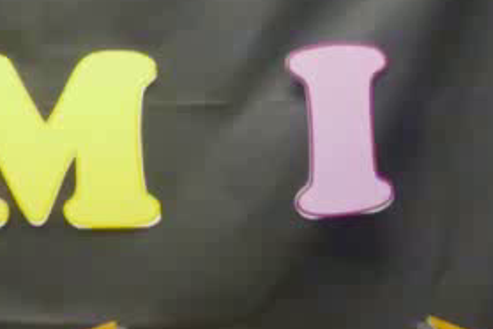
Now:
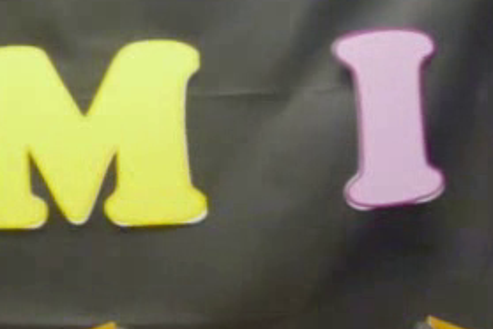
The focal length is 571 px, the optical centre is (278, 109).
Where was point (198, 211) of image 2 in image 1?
[153, 216]
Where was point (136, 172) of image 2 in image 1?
[94, 177]
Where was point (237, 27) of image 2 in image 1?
[195, 39]
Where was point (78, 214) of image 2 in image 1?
[38, 216]
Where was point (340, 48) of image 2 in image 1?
[293, 62]
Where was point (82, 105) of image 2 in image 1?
[44, 111]
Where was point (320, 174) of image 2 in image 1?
[272, 183]
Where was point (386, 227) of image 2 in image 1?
[339, 236]
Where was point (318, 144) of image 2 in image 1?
[271, 154]
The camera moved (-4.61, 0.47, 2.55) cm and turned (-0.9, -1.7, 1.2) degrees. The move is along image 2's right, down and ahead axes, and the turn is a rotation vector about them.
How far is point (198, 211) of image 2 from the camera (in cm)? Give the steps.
Same point in image 1: (153, 216)
Lens distortion: too large to triangulate
Estimated depth ≈ 83.4 cm
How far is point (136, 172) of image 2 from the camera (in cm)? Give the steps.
Same point in image 1: (94, 177)
Lens distortion: too large to triangulate
Estimated depth ≈ 82.4 cm
